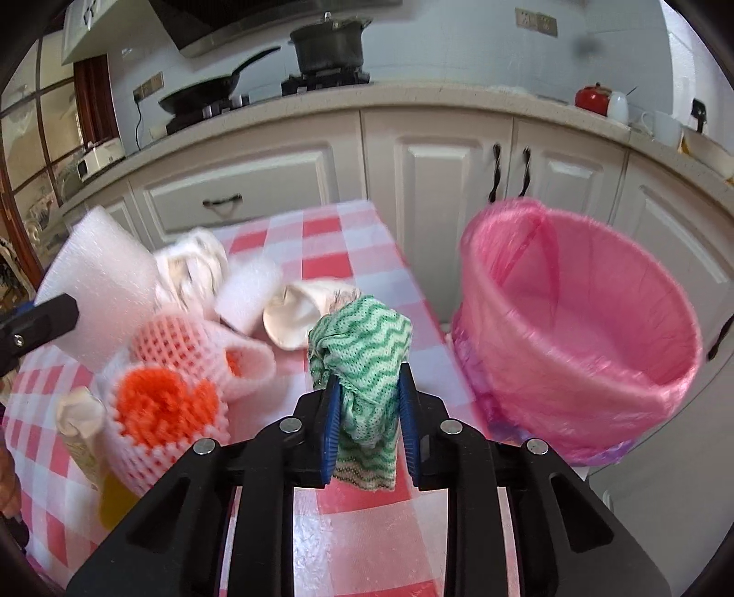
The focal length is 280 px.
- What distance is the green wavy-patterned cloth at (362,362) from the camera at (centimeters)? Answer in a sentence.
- It's about 10.5 centimetres away.
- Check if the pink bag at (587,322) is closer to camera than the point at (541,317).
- yep
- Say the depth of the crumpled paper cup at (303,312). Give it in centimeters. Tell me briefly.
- 21.2 centimetres or so.
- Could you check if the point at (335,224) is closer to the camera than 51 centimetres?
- yep
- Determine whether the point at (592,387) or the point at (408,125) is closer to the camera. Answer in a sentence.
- That would be the point at (592,387).
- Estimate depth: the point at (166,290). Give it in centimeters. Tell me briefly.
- 18.2 centimetres or so.
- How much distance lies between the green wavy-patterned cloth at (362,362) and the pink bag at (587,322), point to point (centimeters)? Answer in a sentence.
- I get 34.0 centimetres.
